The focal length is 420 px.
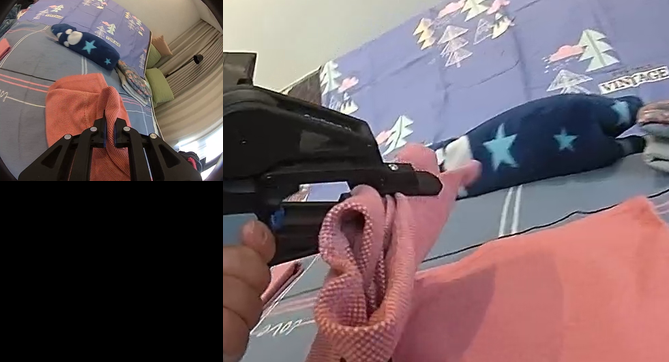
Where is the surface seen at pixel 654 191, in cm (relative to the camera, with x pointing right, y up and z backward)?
(19.9, -0.1, -36.4)

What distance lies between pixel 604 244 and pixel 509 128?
25.8 cm

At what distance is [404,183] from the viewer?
9.03 inches

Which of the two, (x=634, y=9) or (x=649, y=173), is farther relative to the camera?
(x=634, y=9)

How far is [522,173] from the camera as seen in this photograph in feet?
1.71

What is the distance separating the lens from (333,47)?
1.58 m

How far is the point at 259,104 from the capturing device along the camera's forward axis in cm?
15.8

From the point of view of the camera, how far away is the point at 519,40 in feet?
3.56

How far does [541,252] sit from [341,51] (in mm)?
1455

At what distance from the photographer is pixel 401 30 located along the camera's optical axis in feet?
4.57

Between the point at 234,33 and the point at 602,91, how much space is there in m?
1.64

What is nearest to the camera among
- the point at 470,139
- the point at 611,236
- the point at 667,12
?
the point at 611,236

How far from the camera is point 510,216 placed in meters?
0.44

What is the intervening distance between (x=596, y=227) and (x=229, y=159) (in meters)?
0.28

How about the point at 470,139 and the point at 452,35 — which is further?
the point at 452,35

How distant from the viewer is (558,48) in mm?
999

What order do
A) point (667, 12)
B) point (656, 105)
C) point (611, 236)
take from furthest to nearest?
1. point (667, 12)
2. point (656, 105)
3. point (611, 236)

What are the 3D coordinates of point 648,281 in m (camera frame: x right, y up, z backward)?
(0.127, -0.055, -0.232)

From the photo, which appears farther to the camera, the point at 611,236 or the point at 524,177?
the point at 524,177

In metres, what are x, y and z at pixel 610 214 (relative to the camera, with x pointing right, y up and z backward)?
(0.142, -0.023, -0.341)

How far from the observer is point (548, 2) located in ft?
3.60

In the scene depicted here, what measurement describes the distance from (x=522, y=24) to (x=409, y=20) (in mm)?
452

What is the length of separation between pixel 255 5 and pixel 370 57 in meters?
0.70
